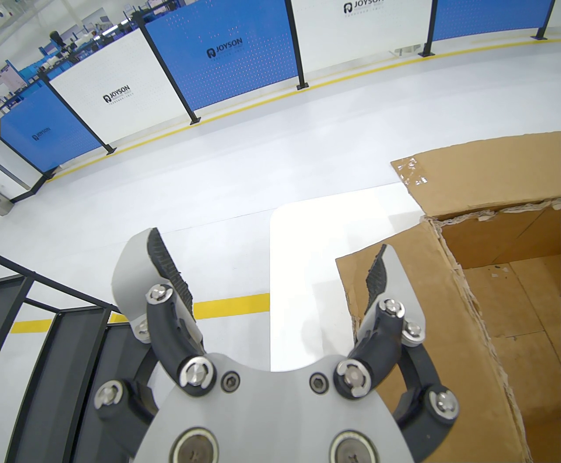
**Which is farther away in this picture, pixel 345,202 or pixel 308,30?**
pixel 308,30

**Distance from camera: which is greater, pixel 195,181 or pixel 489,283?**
pixel 195,181

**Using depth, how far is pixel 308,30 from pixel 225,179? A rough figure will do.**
6 feet

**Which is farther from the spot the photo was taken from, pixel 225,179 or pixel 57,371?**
pixel 225,179

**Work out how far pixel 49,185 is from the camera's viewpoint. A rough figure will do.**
10 feet

